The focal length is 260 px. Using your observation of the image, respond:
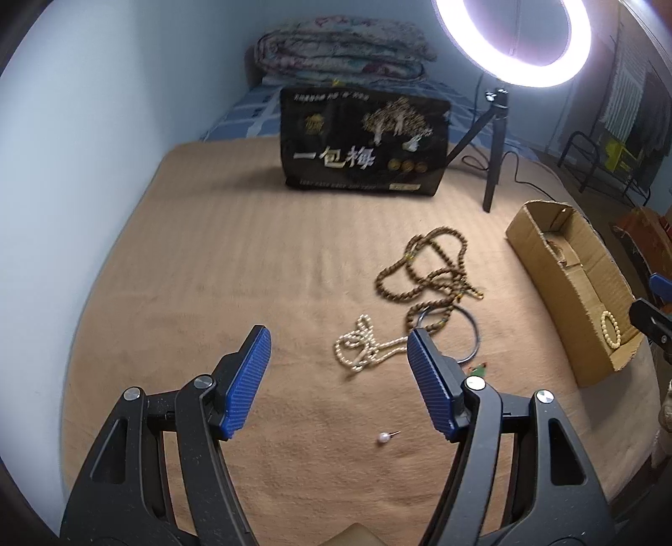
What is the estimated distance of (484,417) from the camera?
5.5 cm

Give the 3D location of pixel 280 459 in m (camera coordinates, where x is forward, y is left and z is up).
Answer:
(0.164, 0.046, -0.160)

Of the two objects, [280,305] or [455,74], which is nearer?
[280,305]

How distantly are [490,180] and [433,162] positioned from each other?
4.62 inches

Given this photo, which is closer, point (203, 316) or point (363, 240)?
point (203, 316)

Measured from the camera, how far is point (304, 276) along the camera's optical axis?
0.28 m

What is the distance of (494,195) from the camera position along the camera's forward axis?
0.41 metres

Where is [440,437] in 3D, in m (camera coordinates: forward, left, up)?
(0.176, -0.091, -0.152)

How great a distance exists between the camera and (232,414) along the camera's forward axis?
0.214 feet

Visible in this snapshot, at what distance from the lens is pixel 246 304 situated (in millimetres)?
253

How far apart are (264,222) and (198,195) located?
14.3cm

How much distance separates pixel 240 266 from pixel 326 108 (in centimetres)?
23.1

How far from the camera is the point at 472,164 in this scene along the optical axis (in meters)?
0.47

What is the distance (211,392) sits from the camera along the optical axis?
6.7 centimetres

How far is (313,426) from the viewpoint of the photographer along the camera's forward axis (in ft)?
0.61

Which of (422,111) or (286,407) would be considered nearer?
(286,407)

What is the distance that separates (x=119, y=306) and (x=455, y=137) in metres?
0.79

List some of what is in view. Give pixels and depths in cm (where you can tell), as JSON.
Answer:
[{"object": "brown beads", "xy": [432, 269], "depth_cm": 29.1}, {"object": "pale bracelet", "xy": [610, 330]}, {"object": "pearl pin", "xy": [384, 438], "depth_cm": 17.6}, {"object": "dark bangle", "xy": [472, 336]}, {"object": "pearl strand", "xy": [360, 349]}, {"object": "bed", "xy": [210, 261], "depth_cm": 28.4}]
